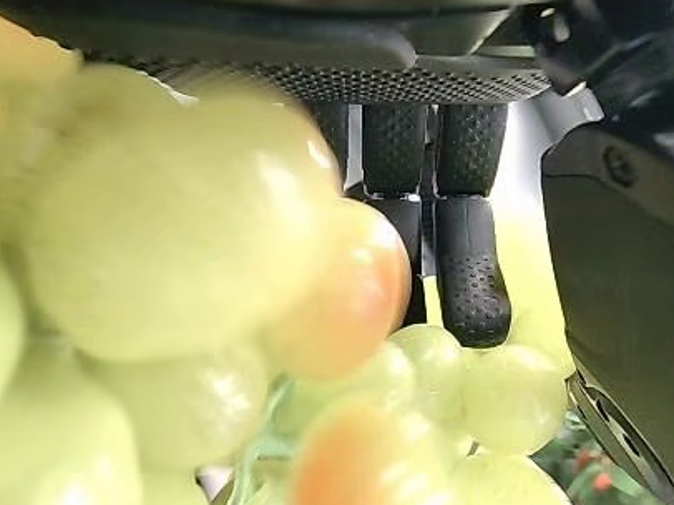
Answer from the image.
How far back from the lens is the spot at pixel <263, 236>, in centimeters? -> 6 centimeters
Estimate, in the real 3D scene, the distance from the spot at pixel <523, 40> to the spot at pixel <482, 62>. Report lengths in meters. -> 0.01 meters
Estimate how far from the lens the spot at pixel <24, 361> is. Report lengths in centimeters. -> 6 centimeters
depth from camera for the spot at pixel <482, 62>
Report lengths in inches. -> 3 inches
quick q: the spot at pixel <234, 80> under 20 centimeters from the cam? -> yes
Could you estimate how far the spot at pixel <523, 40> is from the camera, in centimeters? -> 7 centimeters
